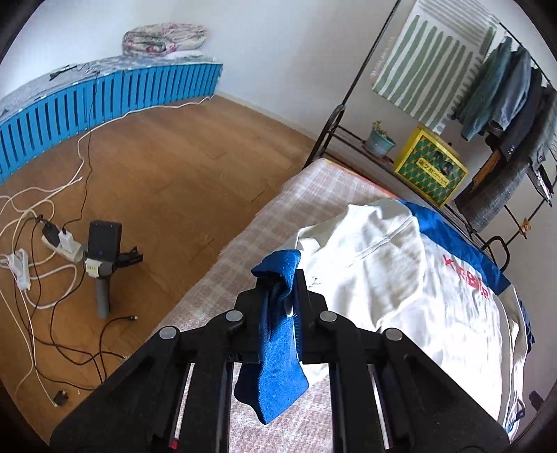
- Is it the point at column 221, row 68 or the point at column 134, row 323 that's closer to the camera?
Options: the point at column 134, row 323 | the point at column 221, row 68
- the point at column 134, row 323
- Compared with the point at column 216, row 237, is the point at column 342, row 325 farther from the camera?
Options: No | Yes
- No
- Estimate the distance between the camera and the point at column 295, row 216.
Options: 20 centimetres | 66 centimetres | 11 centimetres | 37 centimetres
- 37 centimetres
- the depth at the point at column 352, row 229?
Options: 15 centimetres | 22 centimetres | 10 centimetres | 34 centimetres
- 34 centimetres
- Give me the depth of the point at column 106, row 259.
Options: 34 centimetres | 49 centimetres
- 34 centimetres
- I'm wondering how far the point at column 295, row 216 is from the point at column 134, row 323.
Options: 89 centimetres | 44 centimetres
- 44 centimetres
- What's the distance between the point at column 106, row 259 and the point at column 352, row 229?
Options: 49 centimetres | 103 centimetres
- 49 centimetres
